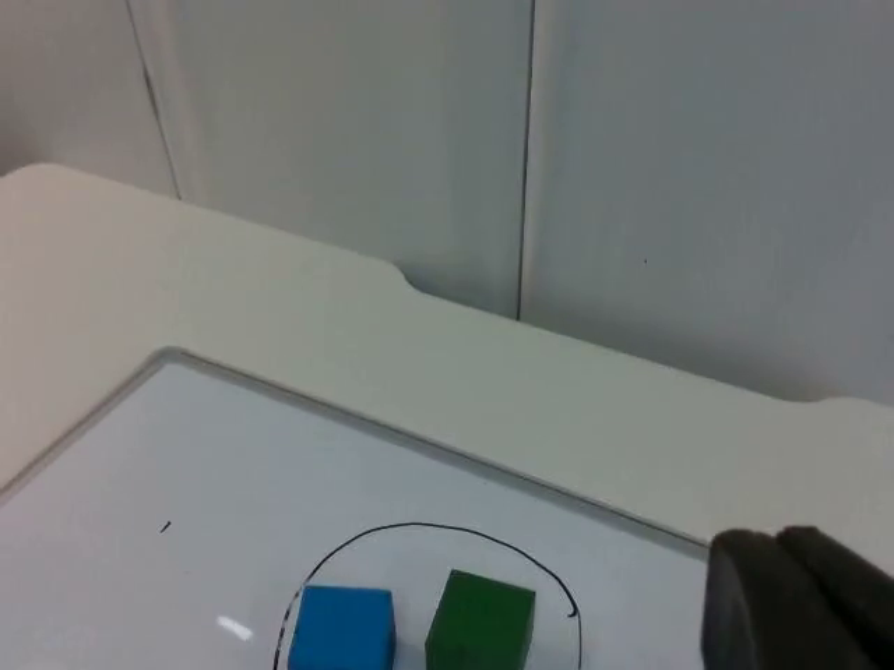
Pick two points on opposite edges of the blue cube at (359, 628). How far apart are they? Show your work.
Real size ≈ 5.2 cm
Opposite edges: (296, 628), (394, 628)
Size in the image = 394 - 296 = 98 px
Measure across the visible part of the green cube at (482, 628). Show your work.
Real size ≈ 5.1 cm
Opposite edges: (435, 618), (529, 639)
Size in the image = √((529 - 435)² + (639 - 618)²) = 96 px
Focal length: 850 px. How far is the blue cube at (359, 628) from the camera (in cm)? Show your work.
Distance from the camera = focal length × real size / size in the image = 850 × 5.2 / 98 = 45.1 cm
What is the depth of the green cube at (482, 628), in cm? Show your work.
Distance from the camera = focal length × real size / size in the image = 850 × 5.1 / 96 = 45.2 cm
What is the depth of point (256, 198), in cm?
86.0
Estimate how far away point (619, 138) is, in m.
0.64
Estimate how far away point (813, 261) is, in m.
0.63
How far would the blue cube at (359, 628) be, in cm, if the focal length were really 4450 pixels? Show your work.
Distance from the camera = focal length × real size / size in the image = 4450 × 5.2 / 98 = 236.1 cm
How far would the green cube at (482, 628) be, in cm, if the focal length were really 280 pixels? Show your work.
Distance from the camera = focal length × real size / size in the image = 280 × 5.1 / 96 = 14.9 cm
